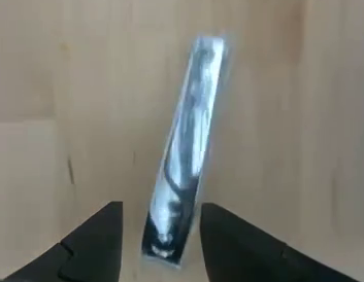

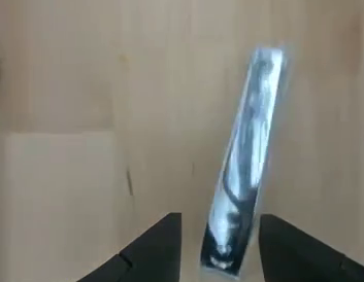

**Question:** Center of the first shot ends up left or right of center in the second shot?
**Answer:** right

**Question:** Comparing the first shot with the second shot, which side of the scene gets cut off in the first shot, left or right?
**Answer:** left

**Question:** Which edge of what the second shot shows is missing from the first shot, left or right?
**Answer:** left

